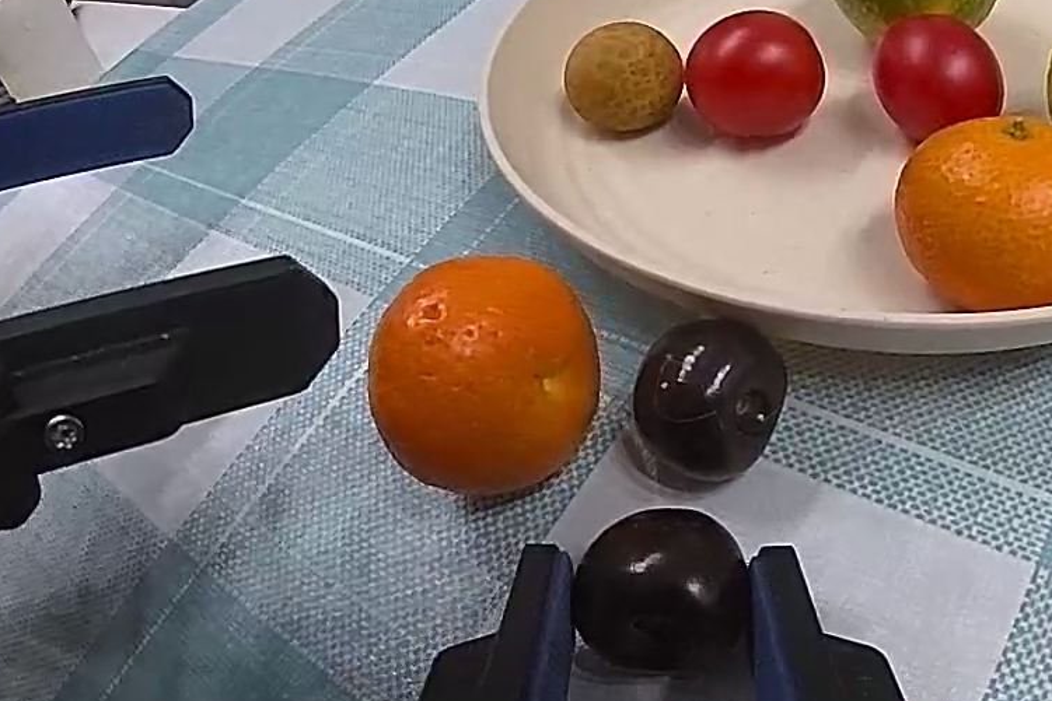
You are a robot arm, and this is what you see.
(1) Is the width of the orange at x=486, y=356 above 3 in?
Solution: no
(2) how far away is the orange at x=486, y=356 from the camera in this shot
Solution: 5.1 in
